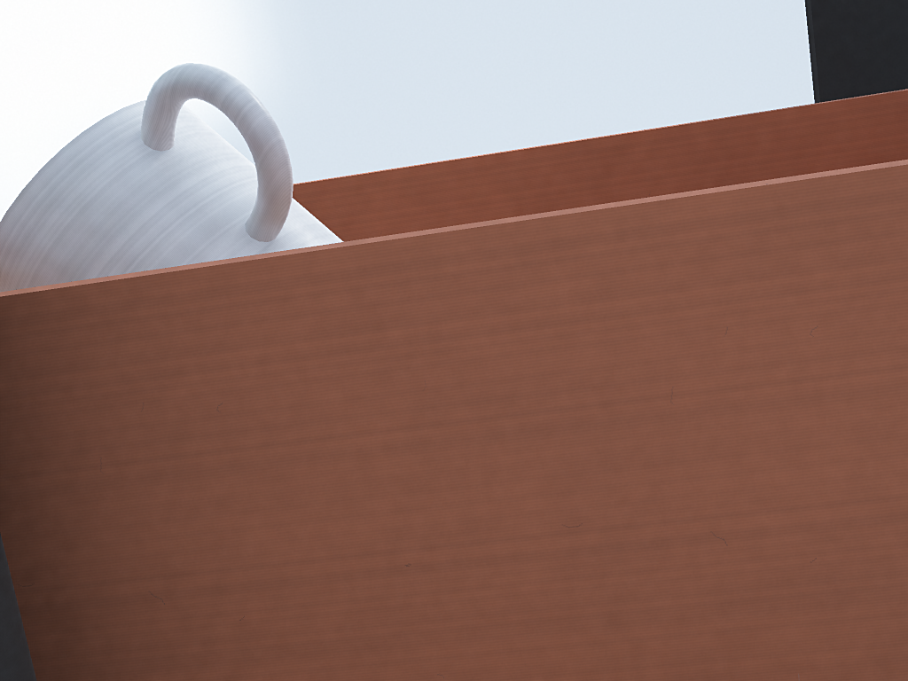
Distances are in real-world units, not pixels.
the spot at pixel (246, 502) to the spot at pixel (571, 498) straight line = 68 mm
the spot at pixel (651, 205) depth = 225 mm
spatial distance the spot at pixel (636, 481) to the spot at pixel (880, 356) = 53 mm
